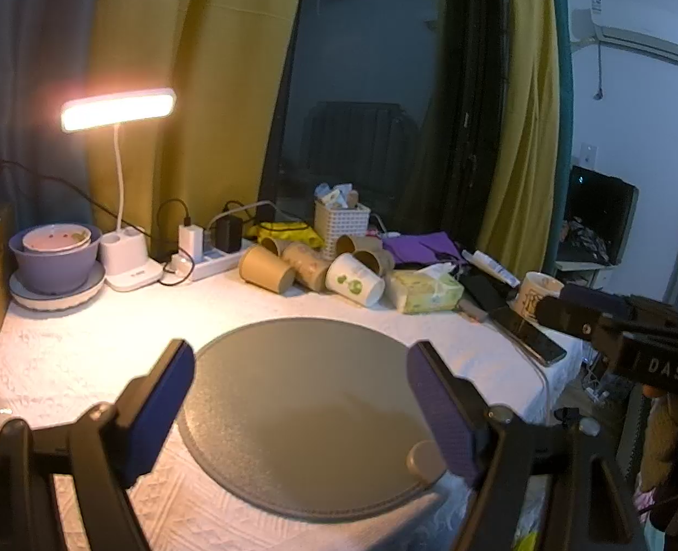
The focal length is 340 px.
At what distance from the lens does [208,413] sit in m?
0.297

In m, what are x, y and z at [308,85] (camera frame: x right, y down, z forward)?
(-0.061, -0.451, 0.703)

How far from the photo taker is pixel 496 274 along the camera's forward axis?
0.672 metres

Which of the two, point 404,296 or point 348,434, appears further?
point 404,296

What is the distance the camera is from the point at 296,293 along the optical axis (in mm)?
581

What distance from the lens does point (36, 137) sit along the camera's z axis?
344 mm

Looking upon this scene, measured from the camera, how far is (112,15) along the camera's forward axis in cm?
30.0

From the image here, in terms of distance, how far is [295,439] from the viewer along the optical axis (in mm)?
291

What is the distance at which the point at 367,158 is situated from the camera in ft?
3.182

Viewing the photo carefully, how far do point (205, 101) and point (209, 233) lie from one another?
25.0 cm

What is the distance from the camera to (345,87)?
794mm

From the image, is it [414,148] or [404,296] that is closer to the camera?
[404,296]

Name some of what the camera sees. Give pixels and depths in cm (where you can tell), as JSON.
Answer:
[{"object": "round grey mat", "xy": [300, 386], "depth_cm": 36.3}, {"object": "paper cup", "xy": [536, 292]}]

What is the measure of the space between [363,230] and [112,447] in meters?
0.703

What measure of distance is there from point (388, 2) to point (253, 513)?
1195 millimetres

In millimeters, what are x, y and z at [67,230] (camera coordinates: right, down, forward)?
(-449, -71, 420)

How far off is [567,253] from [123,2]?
5.522ft

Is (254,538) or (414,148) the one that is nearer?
(254,538)
